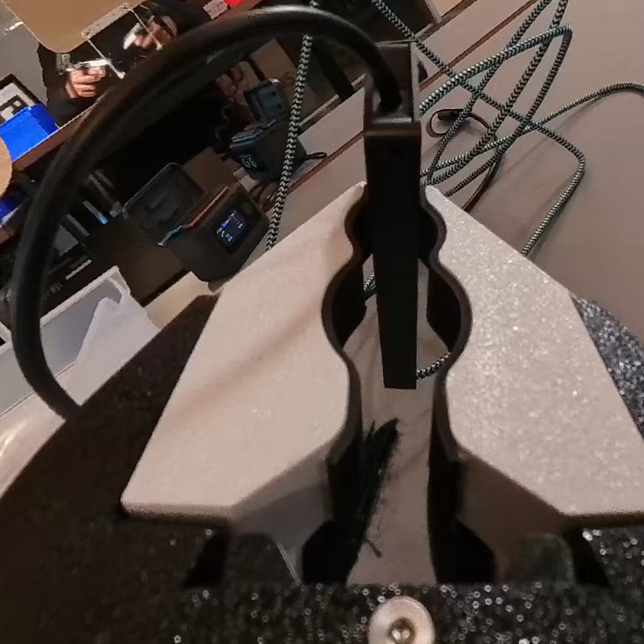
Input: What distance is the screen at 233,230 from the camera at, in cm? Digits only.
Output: 47.7
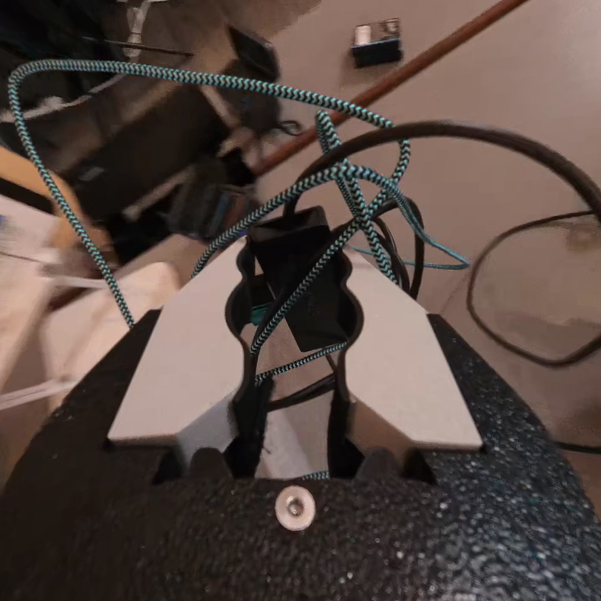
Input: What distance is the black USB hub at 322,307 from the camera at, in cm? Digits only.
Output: 14.7
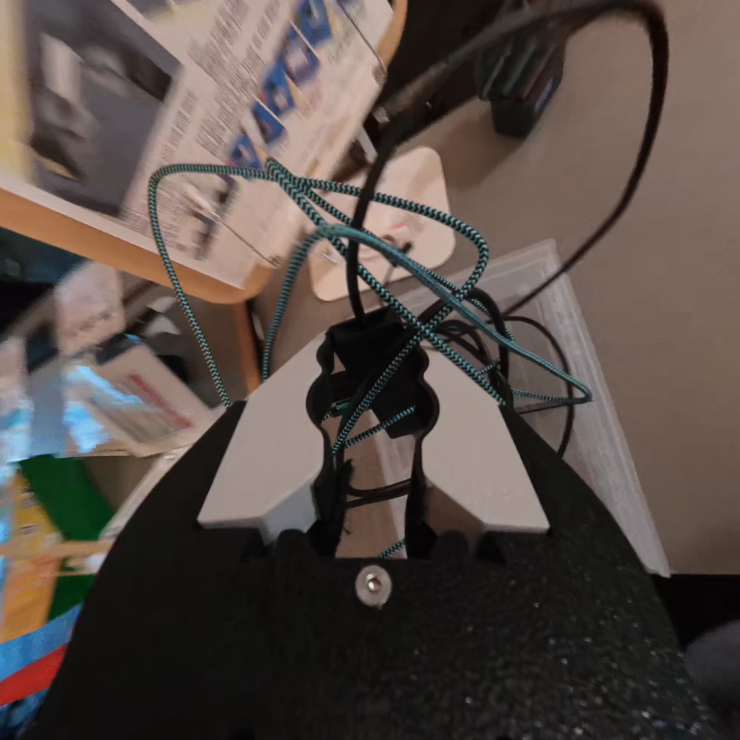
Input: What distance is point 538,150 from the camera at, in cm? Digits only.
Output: 36.5
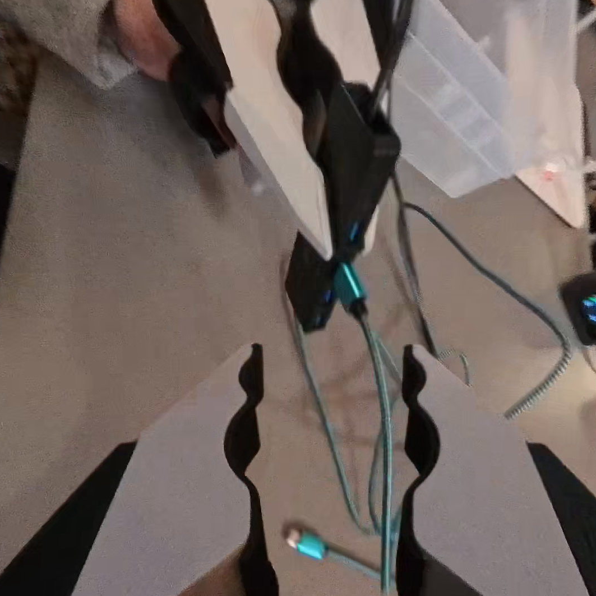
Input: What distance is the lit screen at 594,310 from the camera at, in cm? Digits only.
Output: 47.0
